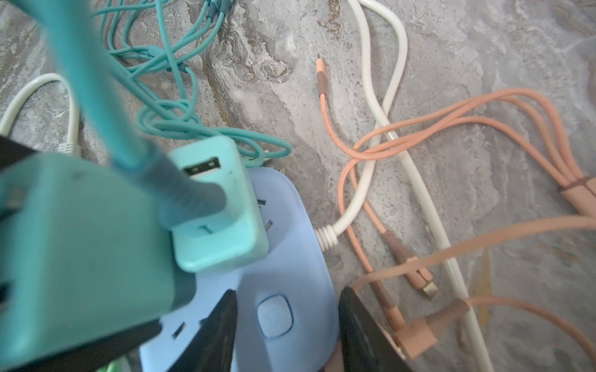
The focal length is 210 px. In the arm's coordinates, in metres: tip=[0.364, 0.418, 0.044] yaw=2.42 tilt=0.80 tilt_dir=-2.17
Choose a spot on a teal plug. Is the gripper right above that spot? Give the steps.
Teal plug: pixel (220, 242)
Going straight down, the gripper lands at: (281, 299)
Gap right in the image ≈ -0.013 m
Gap up in the image ≈ 0.022 m
Image right, in the arm's axes = (cos(yaw), sin(yaw)) = (cos(2.42), sin(2.42)) = (-0.751, 0.661)
Image up, in the arm's axes = (-sin(yaw), cos(yaw)) = (-0.661, -0.751)
Move = gap right × image right + gap up × image up = -0.013 × (-0.751, 0.661) + 0.022 × (-0.661, -0.751) = (-0.005, -0.025) m
Target = tip + move = (0.364, 0.418) + (-0.005, -0.025) = (0.359, 0.393) m
Length of the move = √((-0.005)² + (-0.025)²) = 0.025 m
Lined up (within 0.02 m)? 0.025 ≥ 0.02, so no
